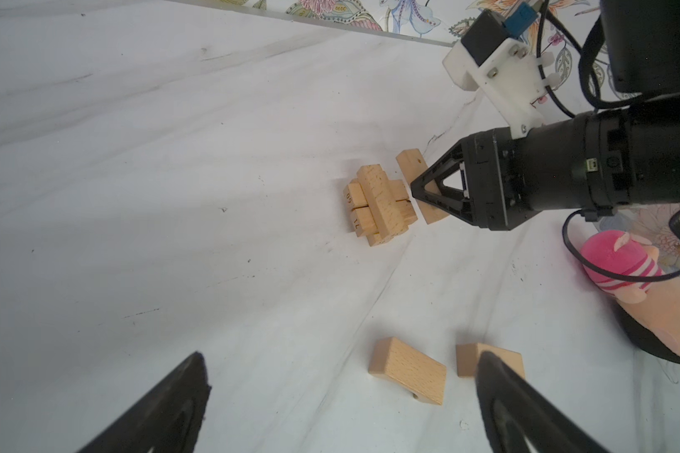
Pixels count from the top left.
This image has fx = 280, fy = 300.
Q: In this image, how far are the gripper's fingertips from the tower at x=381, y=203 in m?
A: around 0.204 m
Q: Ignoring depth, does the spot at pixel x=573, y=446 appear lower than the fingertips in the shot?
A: yes
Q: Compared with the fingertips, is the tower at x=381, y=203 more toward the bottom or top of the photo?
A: top
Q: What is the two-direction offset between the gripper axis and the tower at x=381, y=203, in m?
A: right 0.042 m / down 0.035 m
